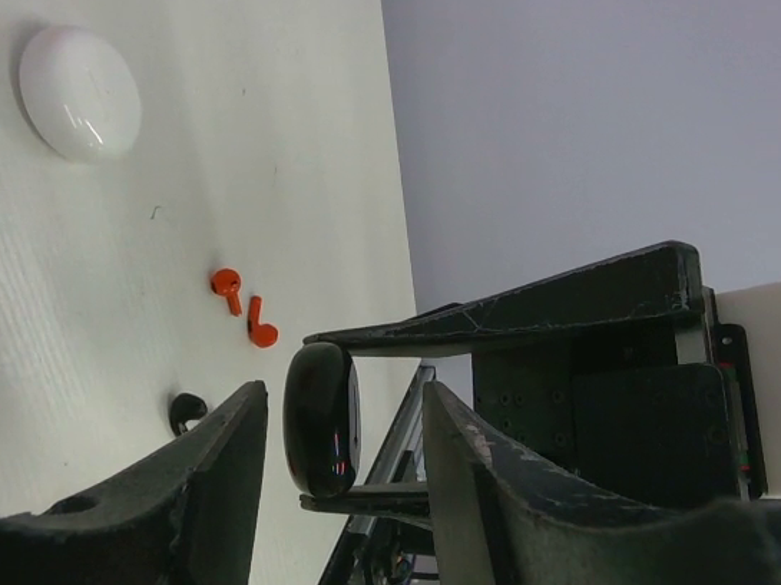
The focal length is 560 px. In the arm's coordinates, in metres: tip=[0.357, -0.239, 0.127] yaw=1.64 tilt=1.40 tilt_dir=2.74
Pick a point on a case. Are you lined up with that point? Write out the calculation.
Case: at (321, 417)
Where the gripper would land if lowered vertically: (15, 397)
Gap right in the picture ≈ 0.008 m
Gap up in the picture ≈ -0.008 m
Picture right, in the arm's axes = (cos(yaw), sin(yaw)) = (cos(1.64), sin(1.64)) = (-0.069, 0.998)
Picture up, in the arm's axes = (-sin(yaw), cos(yaw)) = (-0.998, -0.069)
Move = gap right × picture right + gap up × picture up = 0.008 × (-0.069, 0.998) + (-0.008) × (-0.998, -0.069) = (0.007, 0.009) m
Target = tip + move = (0.357, -0.239) + (0.007, 0.009) = (0.364, -0.230) m
Distance to move = √(0.007² + 0.009²) = 0.011 m
Lined up (within 0.02 m)? 0.011 < 0.02, so yes
